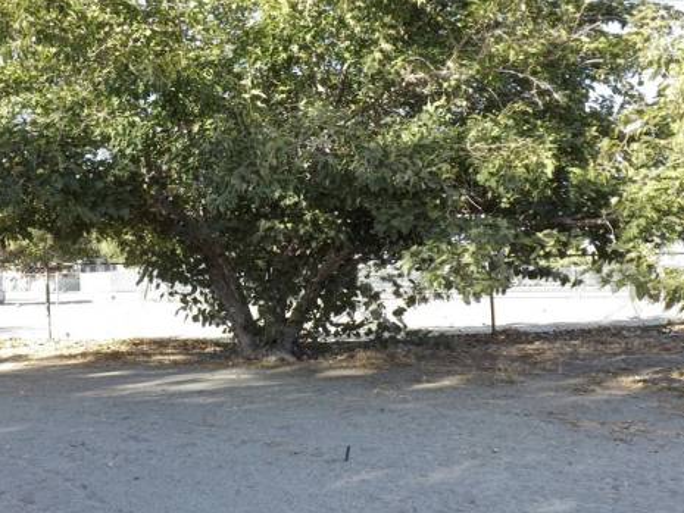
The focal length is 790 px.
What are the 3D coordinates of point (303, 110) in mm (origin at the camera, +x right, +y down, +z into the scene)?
(-393, -1481, 8019)

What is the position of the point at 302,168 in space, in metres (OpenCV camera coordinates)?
(-0.38, -0.85, 7.56)

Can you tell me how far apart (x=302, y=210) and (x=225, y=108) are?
2.06m

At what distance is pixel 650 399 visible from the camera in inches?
326

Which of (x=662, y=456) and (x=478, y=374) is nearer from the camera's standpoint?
(x=662, y=456)

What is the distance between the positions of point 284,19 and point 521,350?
6.57 m

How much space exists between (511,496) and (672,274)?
3158 mm

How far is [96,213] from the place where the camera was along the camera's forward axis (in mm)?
8602

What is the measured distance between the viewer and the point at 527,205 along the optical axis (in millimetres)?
8877

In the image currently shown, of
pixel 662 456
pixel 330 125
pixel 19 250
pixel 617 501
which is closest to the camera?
pixel 617 501

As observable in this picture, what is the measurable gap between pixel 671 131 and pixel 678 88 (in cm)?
82

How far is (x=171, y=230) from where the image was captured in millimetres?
10649

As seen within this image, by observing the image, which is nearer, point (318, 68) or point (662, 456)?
point (662, 456)

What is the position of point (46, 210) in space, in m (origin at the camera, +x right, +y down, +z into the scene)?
(-3.75, -0.58, 9.73)

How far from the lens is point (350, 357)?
11.2 m

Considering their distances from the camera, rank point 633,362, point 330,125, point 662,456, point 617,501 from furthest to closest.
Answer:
point 633,362 → point 330,125 → point 662,456 → point 617,501

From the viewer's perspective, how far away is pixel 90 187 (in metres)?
8.46

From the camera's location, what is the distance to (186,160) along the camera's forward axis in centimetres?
862

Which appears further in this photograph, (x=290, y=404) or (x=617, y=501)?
(x=290, y=404)

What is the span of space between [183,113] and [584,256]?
171 inches

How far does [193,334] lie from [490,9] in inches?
408

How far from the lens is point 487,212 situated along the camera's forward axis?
30.1 feet

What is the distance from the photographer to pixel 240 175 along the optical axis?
7585 mm
